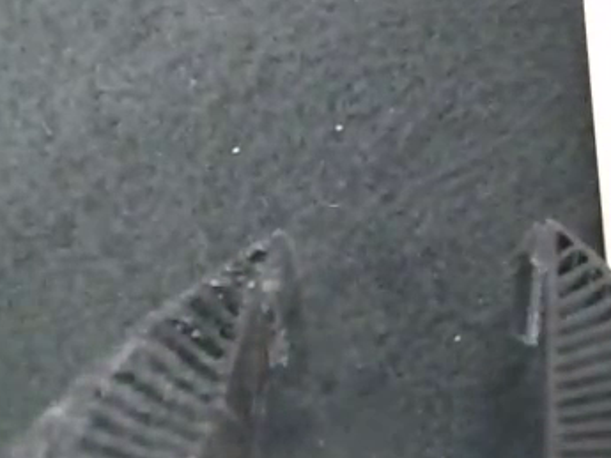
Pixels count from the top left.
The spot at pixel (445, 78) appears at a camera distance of 0.135 m.
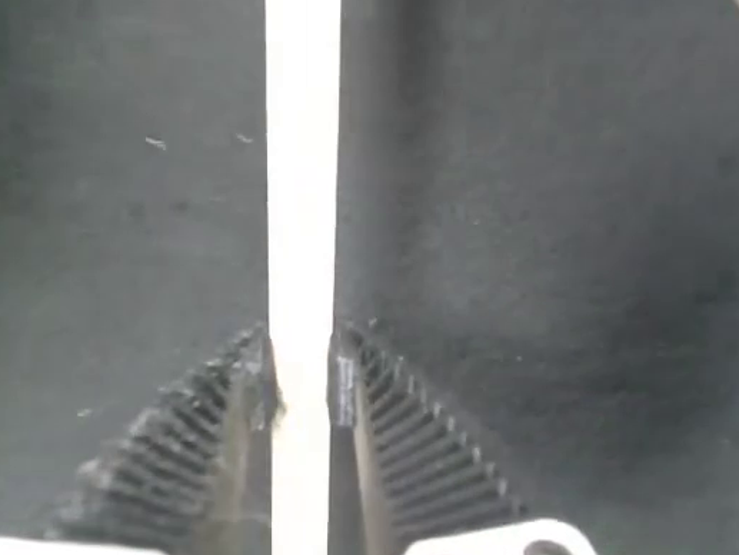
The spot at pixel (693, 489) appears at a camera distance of 0.174 m.
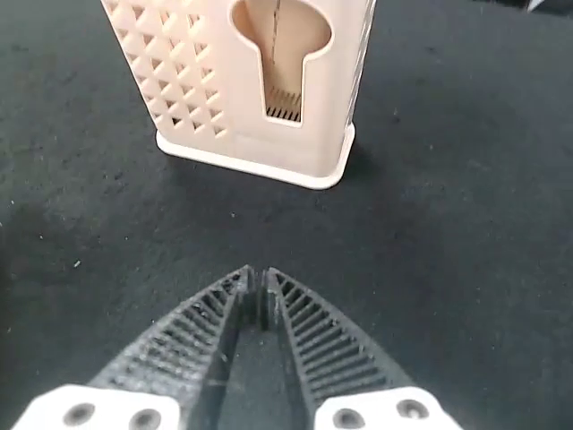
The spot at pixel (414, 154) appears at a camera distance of 0.274 m.
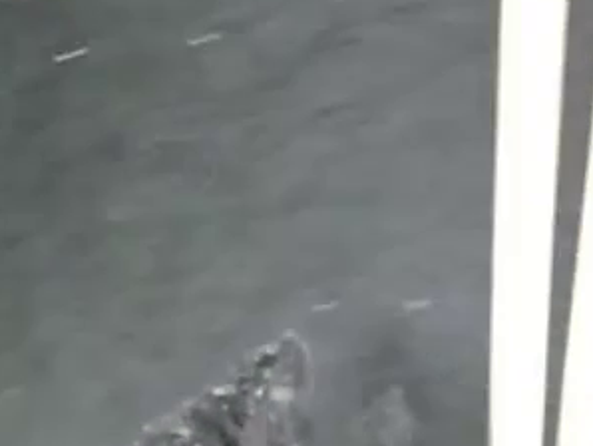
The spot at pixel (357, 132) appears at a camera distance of 0.132 m.
